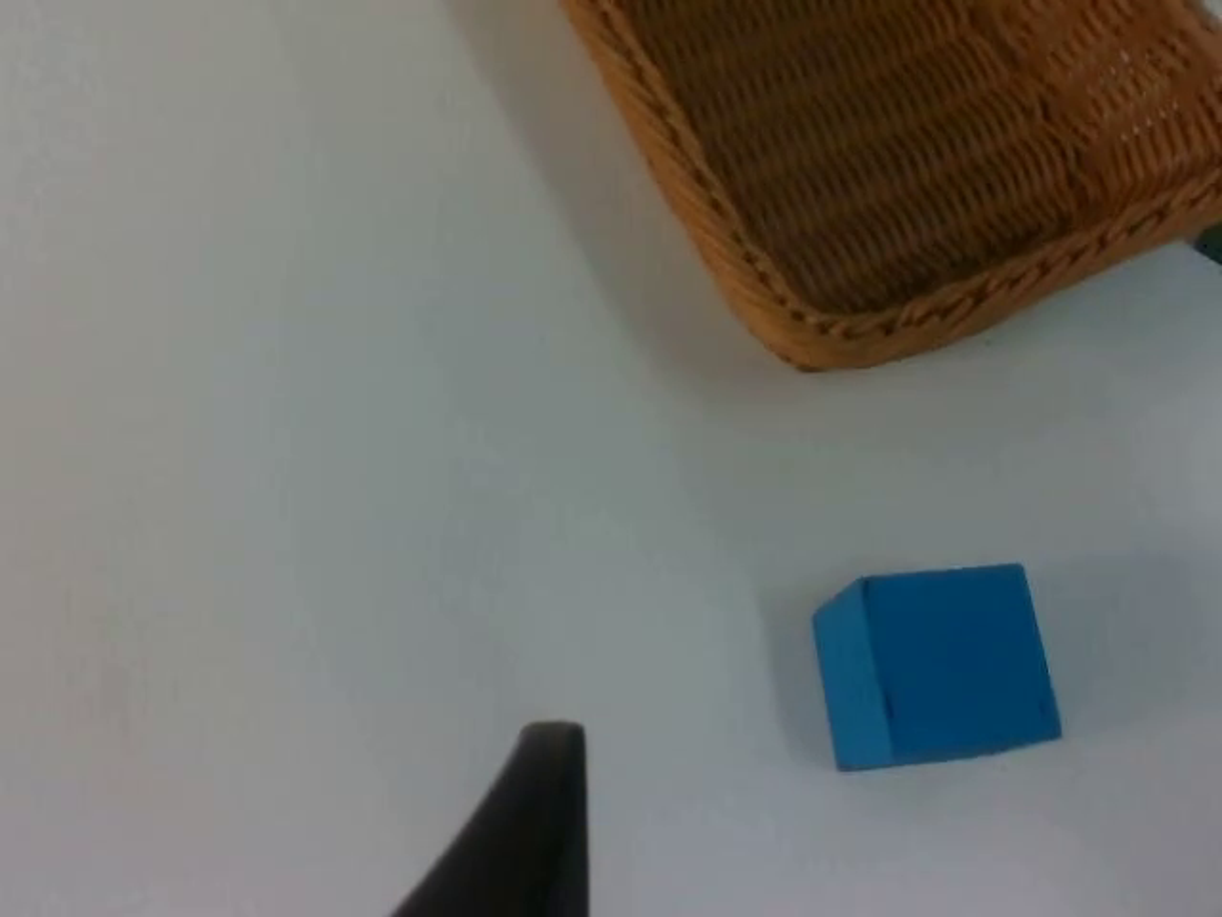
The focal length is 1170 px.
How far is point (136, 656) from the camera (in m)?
0.343
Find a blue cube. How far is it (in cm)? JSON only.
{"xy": [936, 661], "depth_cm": 32.1}
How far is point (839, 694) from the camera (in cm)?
34.8
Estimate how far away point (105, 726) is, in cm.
33.5
